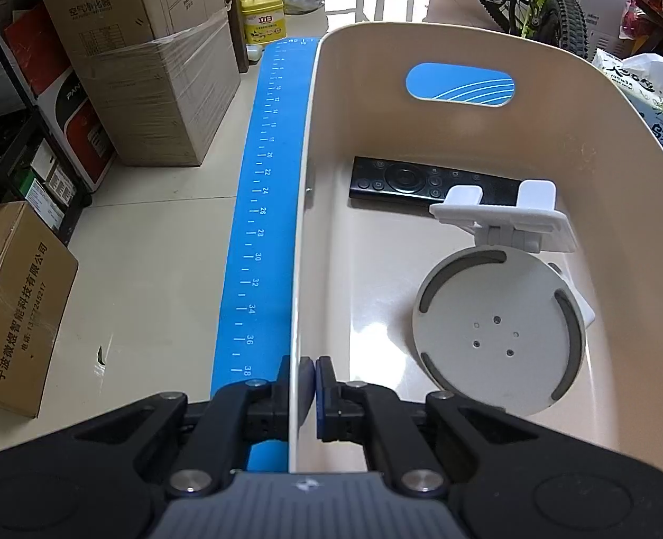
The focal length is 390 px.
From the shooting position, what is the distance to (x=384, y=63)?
0.237 meters

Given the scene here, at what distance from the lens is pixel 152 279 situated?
793mm

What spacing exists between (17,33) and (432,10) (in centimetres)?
162.3

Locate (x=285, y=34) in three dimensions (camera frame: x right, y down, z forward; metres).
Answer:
(-0.152, -0.837, 1.217)

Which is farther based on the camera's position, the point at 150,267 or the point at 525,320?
the point at 150,267

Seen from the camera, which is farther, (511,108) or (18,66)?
(18,66)

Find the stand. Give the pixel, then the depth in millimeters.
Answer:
(501, 296), 193 millimeters

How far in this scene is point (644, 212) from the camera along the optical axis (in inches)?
7.25

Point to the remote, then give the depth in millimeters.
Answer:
(430,182), 280 millimeters

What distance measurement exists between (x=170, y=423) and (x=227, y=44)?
3.770 feet

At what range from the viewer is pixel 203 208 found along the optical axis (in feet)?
2.914

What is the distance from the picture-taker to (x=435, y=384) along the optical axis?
209 millimetres

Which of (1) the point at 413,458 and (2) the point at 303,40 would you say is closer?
(1) the point at 413,458

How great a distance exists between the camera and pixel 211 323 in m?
0.739

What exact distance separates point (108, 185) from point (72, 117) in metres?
0.230

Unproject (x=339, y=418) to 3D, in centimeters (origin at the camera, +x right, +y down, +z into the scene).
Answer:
(0.2, 3.6, 9.0)

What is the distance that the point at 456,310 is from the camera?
0.203 meters

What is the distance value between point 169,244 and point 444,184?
2.349 ft

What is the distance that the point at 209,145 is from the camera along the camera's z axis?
0.984 meters

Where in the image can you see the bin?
[308,222]
